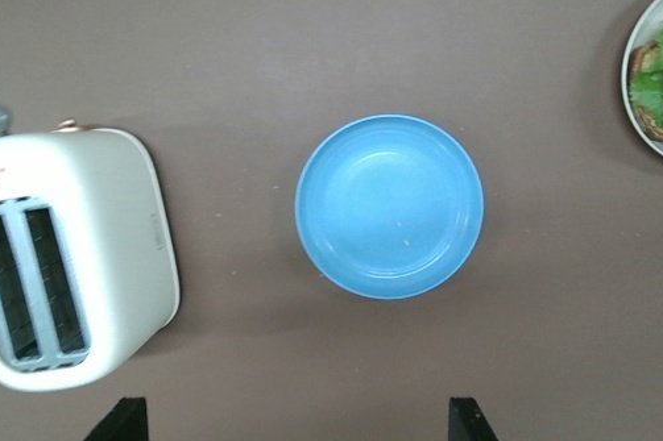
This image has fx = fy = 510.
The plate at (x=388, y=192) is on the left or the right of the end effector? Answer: Right.
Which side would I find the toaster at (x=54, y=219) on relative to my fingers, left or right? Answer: Left.
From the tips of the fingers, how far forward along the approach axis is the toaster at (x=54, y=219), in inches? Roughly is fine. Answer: 10 inches.
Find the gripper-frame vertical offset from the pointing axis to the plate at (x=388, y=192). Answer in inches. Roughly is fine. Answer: Up: 2 inches.
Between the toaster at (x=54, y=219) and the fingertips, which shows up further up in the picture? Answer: The toaster at (x=54, y=219).
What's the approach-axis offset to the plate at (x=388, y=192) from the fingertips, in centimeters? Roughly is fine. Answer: 40 centimeters.
